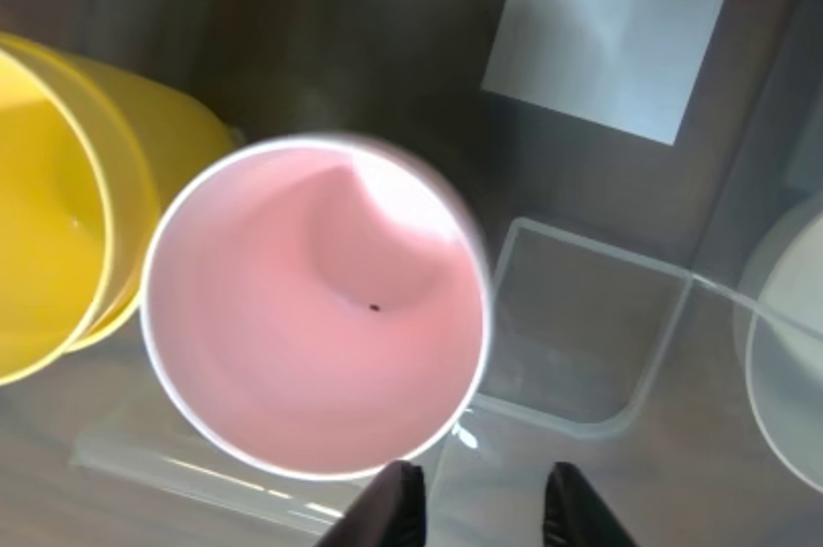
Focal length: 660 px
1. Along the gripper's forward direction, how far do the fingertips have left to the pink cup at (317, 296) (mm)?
about 116mm
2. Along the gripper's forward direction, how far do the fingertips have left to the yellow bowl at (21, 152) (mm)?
about 112mm
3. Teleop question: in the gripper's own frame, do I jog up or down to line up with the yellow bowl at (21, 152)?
up
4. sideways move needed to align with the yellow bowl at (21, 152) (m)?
left 0.131m
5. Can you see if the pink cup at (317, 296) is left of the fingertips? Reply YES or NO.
YES
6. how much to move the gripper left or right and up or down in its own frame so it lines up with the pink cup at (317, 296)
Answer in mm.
left 52mm; down 23mm
